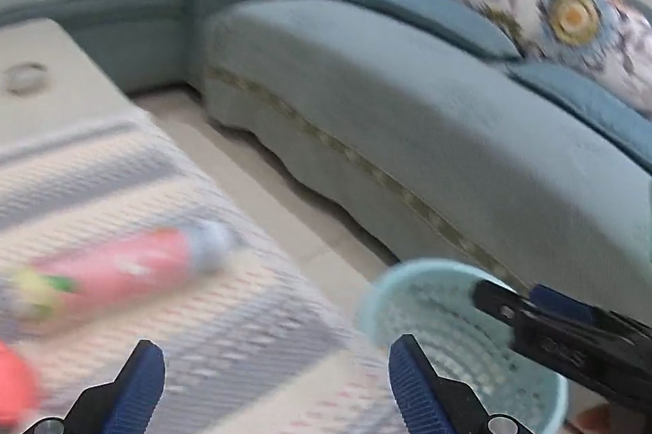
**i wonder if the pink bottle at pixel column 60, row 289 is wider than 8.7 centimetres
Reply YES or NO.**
NO

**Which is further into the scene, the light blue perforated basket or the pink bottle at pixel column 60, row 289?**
The light blue perforated basket sits farther back.

